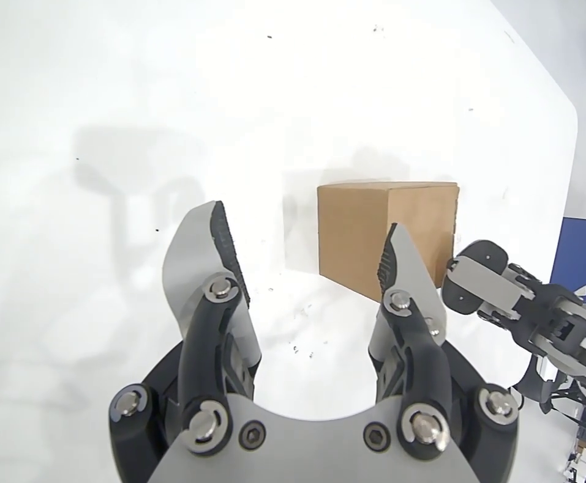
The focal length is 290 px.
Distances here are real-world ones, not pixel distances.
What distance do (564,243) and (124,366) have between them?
1643 mm

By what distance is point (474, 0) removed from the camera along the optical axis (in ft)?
1.029

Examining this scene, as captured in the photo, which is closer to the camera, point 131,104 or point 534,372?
point 131,104

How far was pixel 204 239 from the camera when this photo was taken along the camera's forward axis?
9.8cm

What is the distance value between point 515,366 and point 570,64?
2902mm

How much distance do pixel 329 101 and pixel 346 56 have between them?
44 mm

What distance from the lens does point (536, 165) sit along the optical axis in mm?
461

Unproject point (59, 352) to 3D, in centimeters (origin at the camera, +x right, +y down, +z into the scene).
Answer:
(-13.7, 6.5, 17.4)

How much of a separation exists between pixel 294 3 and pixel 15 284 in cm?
25.4

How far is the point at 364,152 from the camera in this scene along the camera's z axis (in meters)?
0.266

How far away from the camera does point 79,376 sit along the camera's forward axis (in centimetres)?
18.3

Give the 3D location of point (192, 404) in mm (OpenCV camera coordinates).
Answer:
(-21, 34, 63)

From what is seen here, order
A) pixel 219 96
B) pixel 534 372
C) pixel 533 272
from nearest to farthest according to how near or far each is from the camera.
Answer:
pixel 219 96, pixel 533 272, pixel 534 372

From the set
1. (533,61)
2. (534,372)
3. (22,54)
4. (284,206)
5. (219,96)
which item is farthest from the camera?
(534,372)

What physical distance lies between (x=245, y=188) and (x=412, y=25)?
0.242 metres

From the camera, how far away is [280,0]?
0.201 metres

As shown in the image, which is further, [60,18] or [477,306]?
[477,306]

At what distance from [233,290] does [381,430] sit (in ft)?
0.171

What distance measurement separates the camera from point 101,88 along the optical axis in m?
0.159

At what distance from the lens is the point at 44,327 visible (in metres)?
0.168

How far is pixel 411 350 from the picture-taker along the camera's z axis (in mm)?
72

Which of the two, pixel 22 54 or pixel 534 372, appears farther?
pixel 534 372

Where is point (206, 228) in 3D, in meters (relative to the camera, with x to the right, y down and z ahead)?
(-0.030, -0.005, 0.102)
